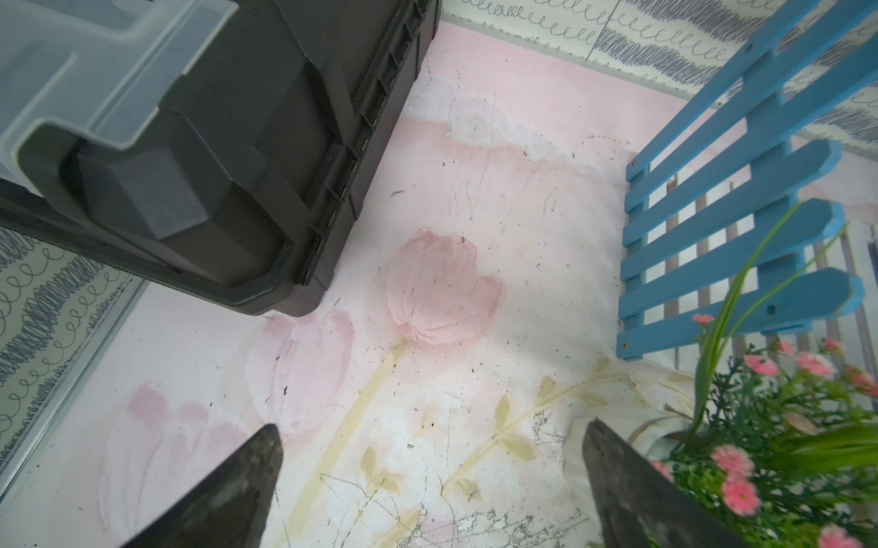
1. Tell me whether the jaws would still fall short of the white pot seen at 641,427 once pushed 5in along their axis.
no
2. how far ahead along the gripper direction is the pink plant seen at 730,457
0.7cm
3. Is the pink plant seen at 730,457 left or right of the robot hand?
right
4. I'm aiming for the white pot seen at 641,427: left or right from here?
right
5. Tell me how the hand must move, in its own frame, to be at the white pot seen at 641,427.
right 13.5cm / down 9.0cm / forward 7.1cm
